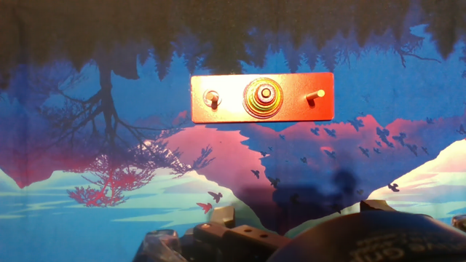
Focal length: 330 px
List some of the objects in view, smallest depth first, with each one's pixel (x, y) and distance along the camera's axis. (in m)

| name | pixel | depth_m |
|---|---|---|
| stacked ring | [263, 98] | 0.356 |
| red rectangular block | [310, 96] | 0.393 |

